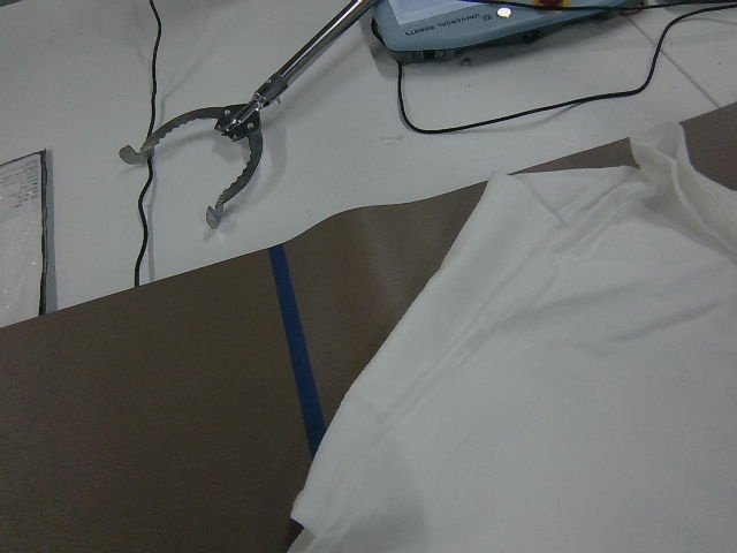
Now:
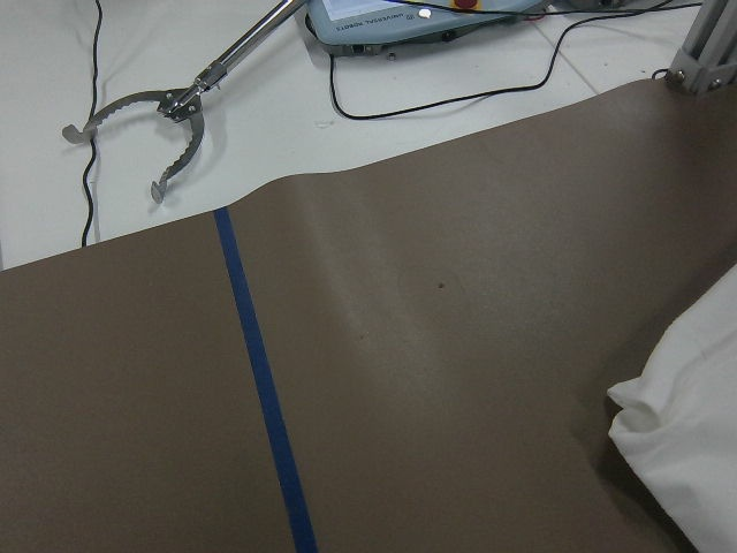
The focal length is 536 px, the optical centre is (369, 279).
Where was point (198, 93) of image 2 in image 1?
[257, 109]
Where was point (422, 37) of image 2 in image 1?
[501, 39]
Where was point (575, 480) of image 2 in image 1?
out of view
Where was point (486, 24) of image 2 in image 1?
[575, 22]
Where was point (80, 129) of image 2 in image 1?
[136, 150]
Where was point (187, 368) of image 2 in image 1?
[234, 440]
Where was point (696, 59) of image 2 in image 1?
out of view
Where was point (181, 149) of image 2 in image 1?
[238, 169]
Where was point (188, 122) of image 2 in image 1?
[246, 141]
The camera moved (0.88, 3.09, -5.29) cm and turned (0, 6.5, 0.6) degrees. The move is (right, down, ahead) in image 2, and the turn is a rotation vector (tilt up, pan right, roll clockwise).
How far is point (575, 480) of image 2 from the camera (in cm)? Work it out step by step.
Same point in image 1: out of view, so can't triangulate
Estimated depth: about 27.2 cm
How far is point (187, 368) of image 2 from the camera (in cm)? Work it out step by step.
Same point in image 1: (234, 440)
Lens distortion: small
Corrected for the turn = (234, 440) rotated by (0, -6.5, -0.6) degrees = (169, 448)
Parallax in y = 448 - 368 = 80 px
Pixels from centre = 448 - 279 = 169 px
Depth = (focal length * move down - pixels from centre * move ahead) / parallax = (536 * 3.09 - 169 * (-5.29)) / 80 = (1656.24 - (-894.01)) / 80 = 2550.25 / 80 = 31.9 cm
